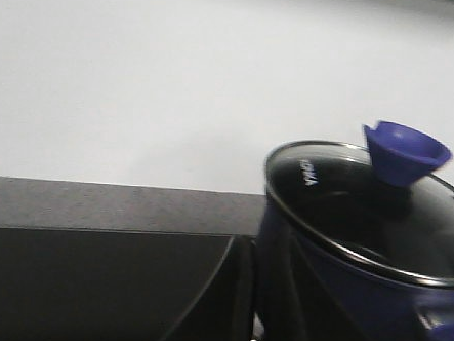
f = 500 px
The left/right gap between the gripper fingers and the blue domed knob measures 86 mm right.
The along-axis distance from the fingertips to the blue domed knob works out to 179 mm.
